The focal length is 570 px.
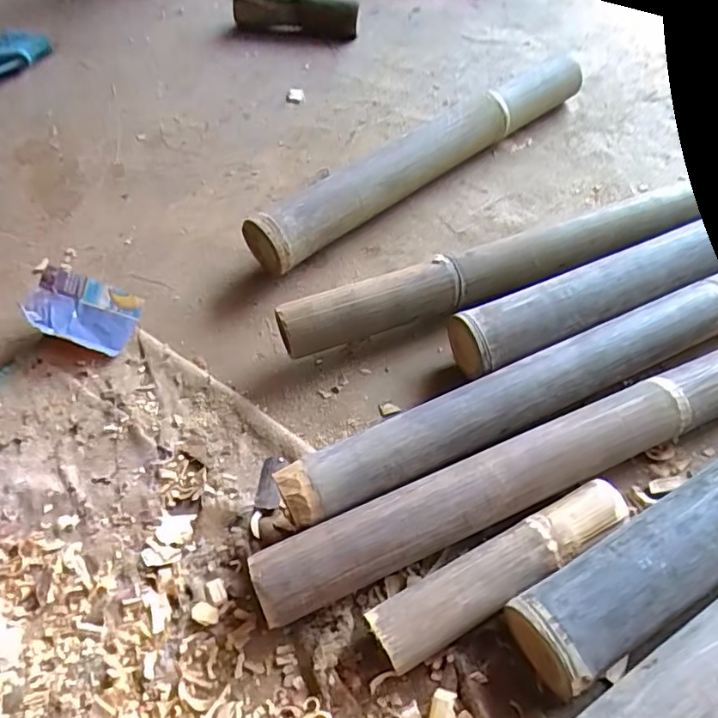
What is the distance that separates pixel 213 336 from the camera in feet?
2.24

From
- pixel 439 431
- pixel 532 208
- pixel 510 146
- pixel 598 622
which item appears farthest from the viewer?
pixel 510 146

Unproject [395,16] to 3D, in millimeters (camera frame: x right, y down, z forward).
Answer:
(71, -661, 1099)

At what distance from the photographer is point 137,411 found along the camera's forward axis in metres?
0.61

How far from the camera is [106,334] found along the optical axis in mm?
676

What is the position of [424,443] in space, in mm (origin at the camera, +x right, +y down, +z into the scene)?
(60, 77, 515)

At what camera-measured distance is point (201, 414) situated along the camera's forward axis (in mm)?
607

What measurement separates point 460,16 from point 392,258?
648mm

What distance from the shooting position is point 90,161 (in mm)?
889

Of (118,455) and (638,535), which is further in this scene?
(118,455)

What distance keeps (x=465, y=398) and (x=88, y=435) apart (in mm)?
392

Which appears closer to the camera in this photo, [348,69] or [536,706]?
[536,706]

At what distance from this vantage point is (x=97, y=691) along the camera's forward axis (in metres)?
0.46

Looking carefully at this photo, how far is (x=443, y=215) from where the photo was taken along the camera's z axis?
778 millimetres

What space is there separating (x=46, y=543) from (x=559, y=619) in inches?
17.80

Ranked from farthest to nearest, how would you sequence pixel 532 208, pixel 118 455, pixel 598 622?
1. pixel 532 208
2. pixel 118 455
3. pixel 598 622

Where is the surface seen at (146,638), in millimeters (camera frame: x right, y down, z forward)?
(-179, 235, 478)

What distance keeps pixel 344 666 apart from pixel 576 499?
9.55 inches

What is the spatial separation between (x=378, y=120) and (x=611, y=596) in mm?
770

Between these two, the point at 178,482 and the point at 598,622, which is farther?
the point at 178,482

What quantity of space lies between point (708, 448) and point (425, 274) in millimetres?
336

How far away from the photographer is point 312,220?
0.69 meters

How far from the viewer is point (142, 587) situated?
19.84 inches
